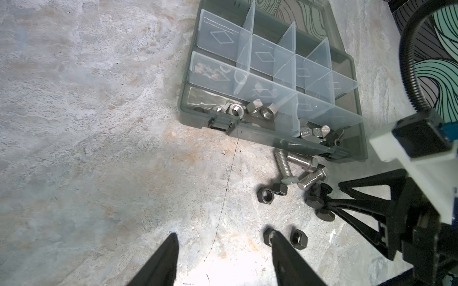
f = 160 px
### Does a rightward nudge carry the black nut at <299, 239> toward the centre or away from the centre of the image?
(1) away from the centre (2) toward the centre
(1)

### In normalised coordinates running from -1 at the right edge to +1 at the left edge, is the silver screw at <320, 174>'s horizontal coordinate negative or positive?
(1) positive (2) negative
(2)

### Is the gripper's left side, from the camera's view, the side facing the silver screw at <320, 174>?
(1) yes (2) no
(2)

